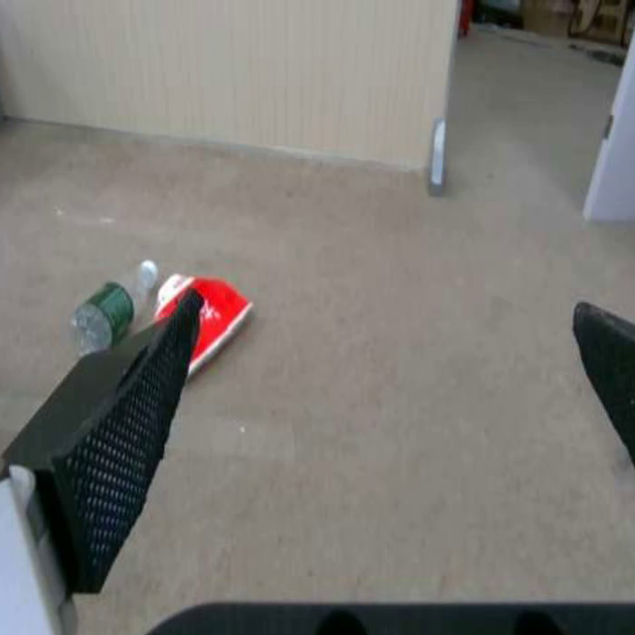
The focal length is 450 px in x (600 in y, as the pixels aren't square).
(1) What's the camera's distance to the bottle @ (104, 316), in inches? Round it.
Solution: 24 in
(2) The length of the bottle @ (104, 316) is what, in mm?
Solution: 162 mm
